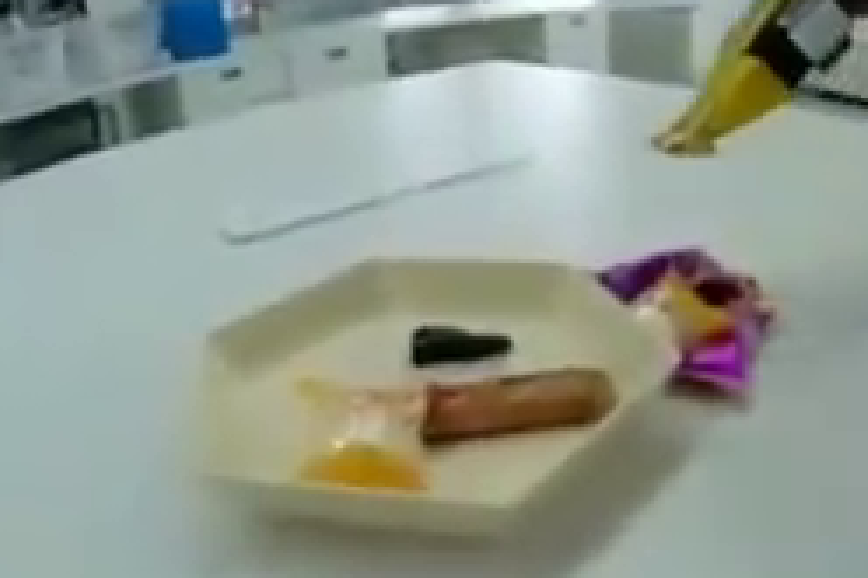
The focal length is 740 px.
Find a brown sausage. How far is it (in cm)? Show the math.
Location: (540, 397)
Opposite edges: (425, 416), (613, 392)
Size in pixels = √((613 - 425)² + (416 - 392)²) = 190 px
True size ≈ 8.2 cm
Depth = focal length · true size / size in pixels = 740 · 8.2 / 190 = 31.9 cm
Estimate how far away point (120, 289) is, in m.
0.52
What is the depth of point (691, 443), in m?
0.31
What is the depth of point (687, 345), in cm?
34.4
